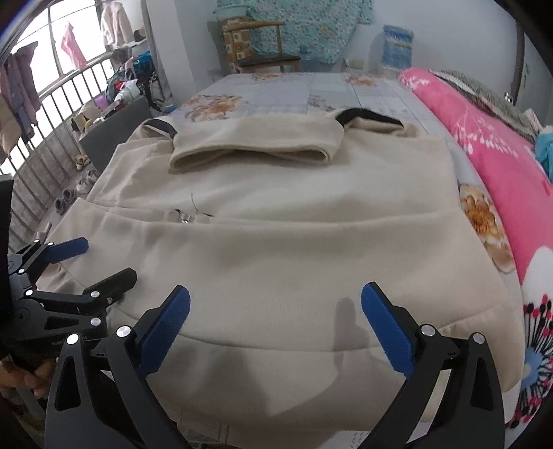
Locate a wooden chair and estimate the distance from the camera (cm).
(268, 58), 110.2 cm

